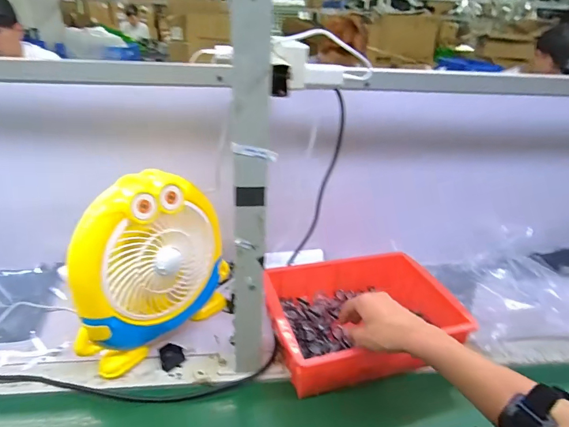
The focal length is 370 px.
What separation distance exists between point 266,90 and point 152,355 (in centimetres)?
43.1

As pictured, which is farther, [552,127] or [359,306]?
[552,127]

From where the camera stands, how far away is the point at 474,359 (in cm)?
38.2

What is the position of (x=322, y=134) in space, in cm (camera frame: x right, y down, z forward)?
(6.0, -12.7, 59.4)

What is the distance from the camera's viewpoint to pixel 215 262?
24.37 inches

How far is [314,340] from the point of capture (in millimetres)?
578

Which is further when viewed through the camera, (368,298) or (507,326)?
(507,326)

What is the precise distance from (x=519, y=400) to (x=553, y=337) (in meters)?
0.39

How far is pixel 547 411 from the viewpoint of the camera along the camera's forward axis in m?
0.34

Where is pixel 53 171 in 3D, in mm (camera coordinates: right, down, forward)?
(-615, -113, 968)

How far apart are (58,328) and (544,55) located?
7.410ft

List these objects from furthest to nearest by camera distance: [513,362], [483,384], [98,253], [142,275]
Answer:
[513,362] > [142,275] > [98,253] > [483,384]

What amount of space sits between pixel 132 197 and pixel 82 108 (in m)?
0.67

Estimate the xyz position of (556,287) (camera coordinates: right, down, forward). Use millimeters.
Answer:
(467, 128, 653)

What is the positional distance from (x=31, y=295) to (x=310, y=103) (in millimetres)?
615

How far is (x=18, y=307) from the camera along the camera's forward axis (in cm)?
61.1

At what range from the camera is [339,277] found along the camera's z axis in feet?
2.28

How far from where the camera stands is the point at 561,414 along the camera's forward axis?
1.089ft

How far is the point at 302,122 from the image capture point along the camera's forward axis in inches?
23.91

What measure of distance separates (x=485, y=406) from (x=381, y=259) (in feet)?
1.12

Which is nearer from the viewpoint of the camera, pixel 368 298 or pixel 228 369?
pixel 368 298

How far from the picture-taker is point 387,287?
0.70 metres

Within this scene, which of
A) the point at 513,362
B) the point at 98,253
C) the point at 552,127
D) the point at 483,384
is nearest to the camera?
the point at 483,384
